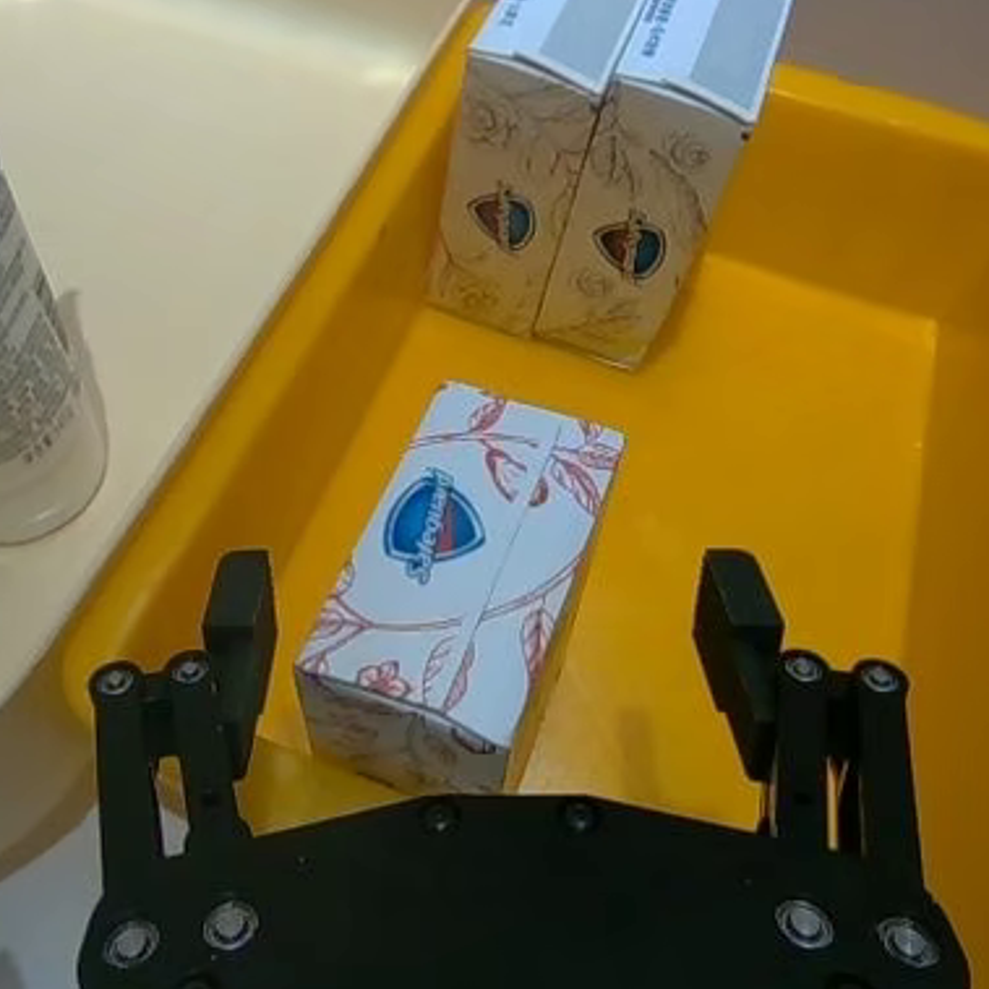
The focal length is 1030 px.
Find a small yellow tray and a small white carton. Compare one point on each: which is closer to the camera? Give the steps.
Small yellow tray: at (891, 431), depth ≈ 30.9 cm
Small white carton: at (457, 575), depth ≈ 16.2 cm
Comparison: 16.2 < 30.9
Closer: small white carton
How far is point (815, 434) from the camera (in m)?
0.31
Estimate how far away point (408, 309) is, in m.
0.31
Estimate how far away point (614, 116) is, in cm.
24.8
